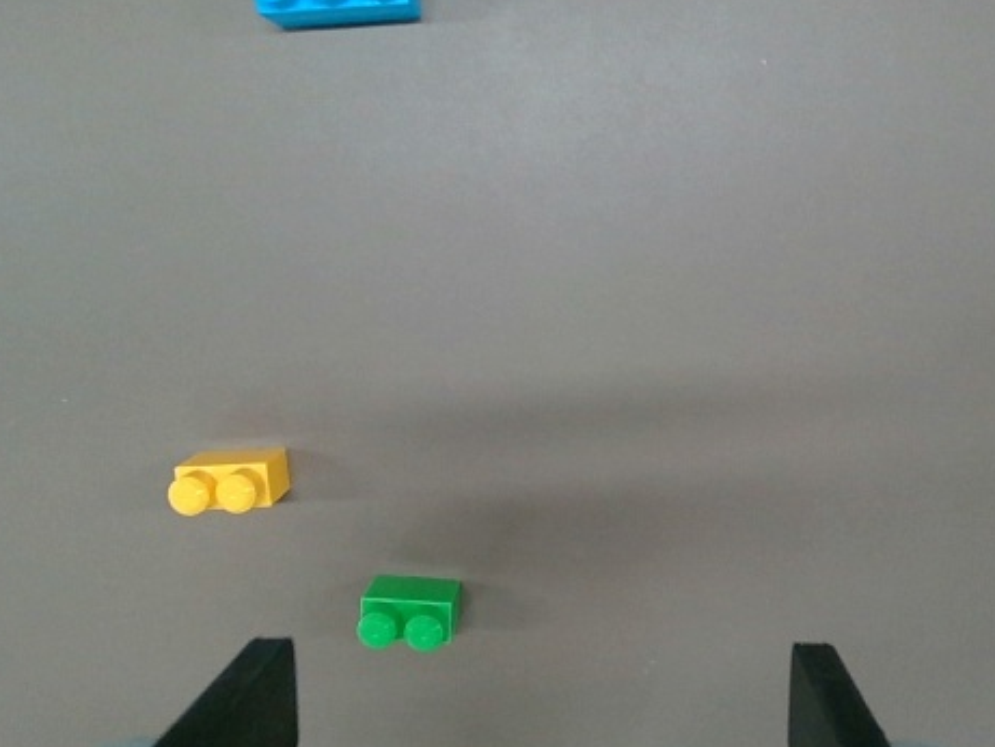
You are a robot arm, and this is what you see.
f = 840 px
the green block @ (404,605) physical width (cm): 6.6
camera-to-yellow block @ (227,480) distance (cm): 54.8
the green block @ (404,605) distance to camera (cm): 57.3
